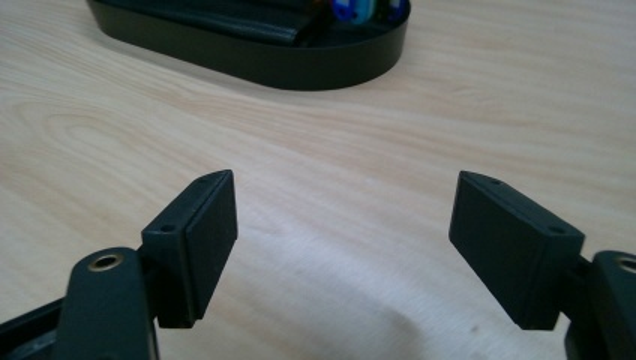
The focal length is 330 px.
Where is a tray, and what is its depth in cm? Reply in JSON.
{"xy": [300, 71], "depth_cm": 20.8}
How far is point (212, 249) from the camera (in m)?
0.080
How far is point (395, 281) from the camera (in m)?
0.129
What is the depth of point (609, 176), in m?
0.169
